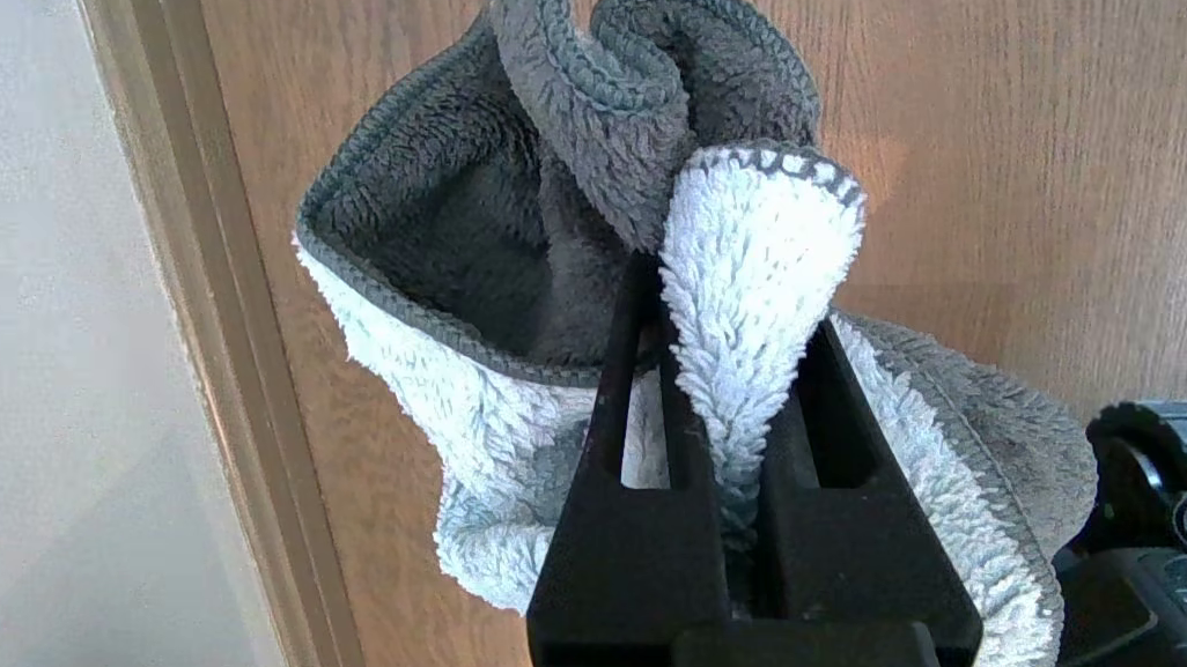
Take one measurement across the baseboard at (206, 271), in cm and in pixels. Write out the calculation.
True size ~ 6.5 cm
Opposite edges: (167, 283), (261, 256)
Size in the image = sqrt((261 - 167)**2 + (283 - 256)**2) = 98 px
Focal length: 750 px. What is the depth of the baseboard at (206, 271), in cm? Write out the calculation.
Distance from the camera = focal length * true size / size in the image = 750 * 6.5 / 98 = 49.7 cm
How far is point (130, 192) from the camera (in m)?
0.44
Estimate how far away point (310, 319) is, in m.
0.54
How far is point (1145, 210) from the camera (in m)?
0.48
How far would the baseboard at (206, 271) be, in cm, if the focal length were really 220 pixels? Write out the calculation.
Distance from the camera = focal length * true size / size in the image = 220 * 6.5 / 98 = 14.6 cm
